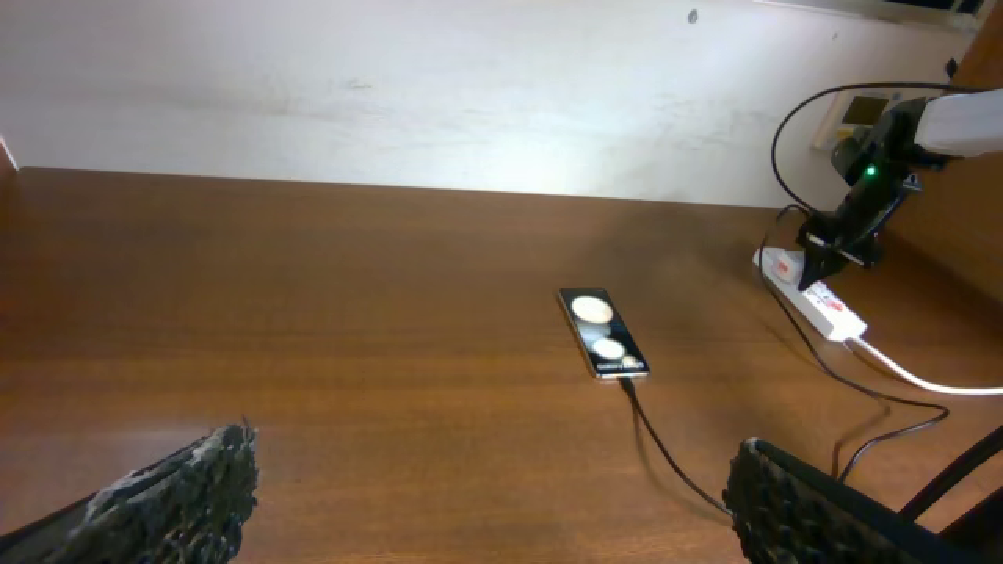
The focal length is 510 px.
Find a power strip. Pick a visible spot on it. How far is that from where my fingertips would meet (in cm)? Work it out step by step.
Where the fingertips would meet: pixel (497, 462), depth ≈ 9.5 cm
Power strip: pixel (817, 303), depth ≈ 74.8 cm
Forward = object depth − fingertip depth = 74.8 − 9.5 = 65.3 cm
Right of the fingertips ≈ 46.7 cm
Down from the fingertips ≈ -0.4 cm
Total distance = √(forward² + right² + down²) = √(65.3² + 46.7² + (-0.4)²) = 80.3 cm
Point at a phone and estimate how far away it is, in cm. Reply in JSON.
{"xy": [615, 357], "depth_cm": 61.7}
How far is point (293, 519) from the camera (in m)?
0.410
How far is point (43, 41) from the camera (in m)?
0.676
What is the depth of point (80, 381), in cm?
48.2
